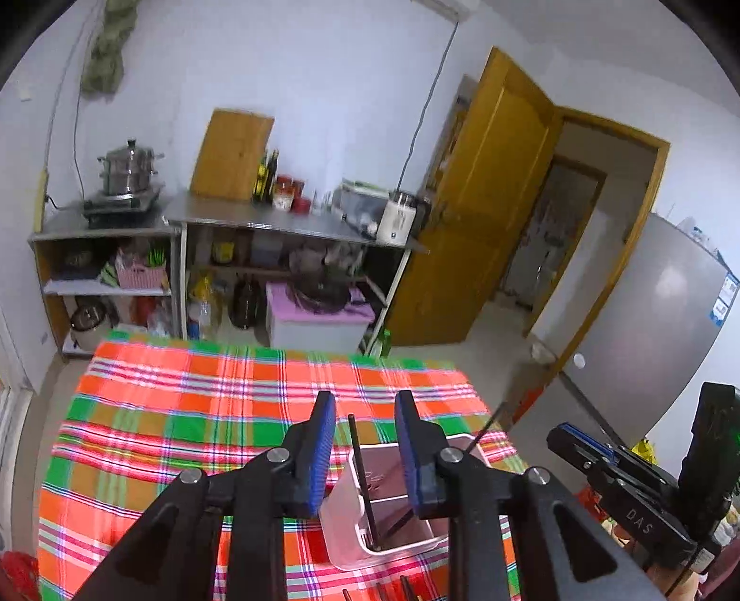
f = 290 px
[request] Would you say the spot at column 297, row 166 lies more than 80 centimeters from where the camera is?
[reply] Yes.
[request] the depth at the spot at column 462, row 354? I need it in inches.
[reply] 84.5 inches.
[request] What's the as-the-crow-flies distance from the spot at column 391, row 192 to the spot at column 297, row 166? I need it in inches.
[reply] 20.7 inches.
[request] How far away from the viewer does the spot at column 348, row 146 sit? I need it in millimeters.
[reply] 1441 millimeters.
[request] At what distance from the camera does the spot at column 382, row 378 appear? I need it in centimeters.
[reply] 55.0 centimeters.
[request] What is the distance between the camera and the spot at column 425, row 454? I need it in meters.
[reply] 0.079 meters.
